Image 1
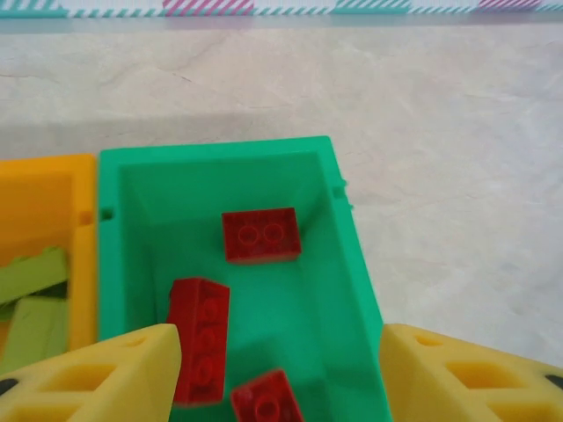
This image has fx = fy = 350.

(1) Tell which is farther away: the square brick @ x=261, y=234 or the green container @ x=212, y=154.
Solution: the square brick
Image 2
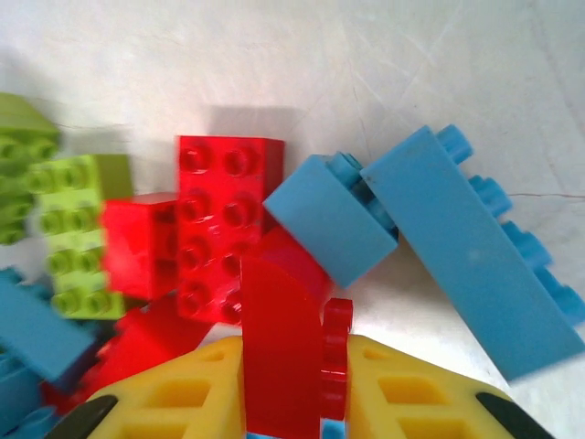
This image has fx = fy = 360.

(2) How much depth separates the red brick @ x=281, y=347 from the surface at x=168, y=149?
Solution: 6.0 centimetres
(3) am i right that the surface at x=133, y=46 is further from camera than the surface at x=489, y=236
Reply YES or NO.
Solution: YES
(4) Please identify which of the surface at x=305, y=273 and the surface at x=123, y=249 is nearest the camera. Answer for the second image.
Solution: the surface at x=305, y=273
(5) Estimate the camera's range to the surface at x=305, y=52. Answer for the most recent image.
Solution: 11.9 centimetres
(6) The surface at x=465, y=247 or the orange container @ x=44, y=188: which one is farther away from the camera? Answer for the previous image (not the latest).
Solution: the surface at x=465, y=247
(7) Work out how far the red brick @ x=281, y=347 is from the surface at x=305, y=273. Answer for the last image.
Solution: 1.8 centimetres
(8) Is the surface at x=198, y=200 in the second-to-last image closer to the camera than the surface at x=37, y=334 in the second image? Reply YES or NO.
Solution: NO
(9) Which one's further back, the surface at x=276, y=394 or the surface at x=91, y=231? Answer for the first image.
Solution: the surface at x=276, y=394
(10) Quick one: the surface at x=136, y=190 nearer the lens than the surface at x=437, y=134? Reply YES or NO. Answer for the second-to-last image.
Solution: YES
